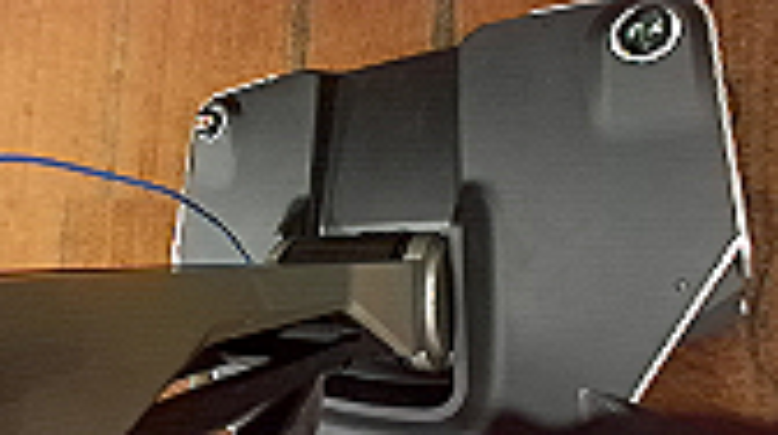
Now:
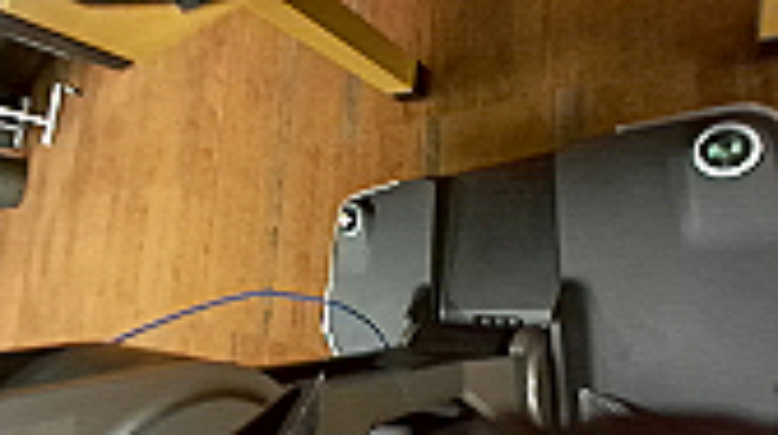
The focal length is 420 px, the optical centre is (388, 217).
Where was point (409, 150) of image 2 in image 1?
[290, 59]
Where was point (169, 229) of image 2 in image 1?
out of view
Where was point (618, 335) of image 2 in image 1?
[521, 241]
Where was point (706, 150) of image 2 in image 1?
[624, 32]
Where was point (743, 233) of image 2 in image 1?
[654, 124]
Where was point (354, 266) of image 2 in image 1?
[214, 179]
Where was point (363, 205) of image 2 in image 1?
[228, 106]
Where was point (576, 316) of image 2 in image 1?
[477, 223]
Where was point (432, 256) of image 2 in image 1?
[313, 164]
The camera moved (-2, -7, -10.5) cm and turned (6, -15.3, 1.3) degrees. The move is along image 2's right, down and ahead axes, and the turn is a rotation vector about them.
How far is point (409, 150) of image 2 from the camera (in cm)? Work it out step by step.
Same point in image 1: (290, 59)
Lens distortion: small
Without the rotation = (290, 59) rotated by (-6, 15.3, -1.3) degrees = (402, 112)
Parallax in y = 112 - 150 = -38 px
Pixels from centre = 112 - 217 = -105 px
Depth = (focal length * move down - pixels from centre * move ahead) / parallax = (420 * (-7) - (-105) * (-10.5)) / (-38) = (-2940 - 1102.5) / (-38) = -4042.5 / (-38) = 106.4 cm
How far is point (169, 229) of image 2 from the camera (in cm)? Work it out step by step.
Same point in image 1: out of view, so can't triangulate
Depth ≈ 196.5 cm
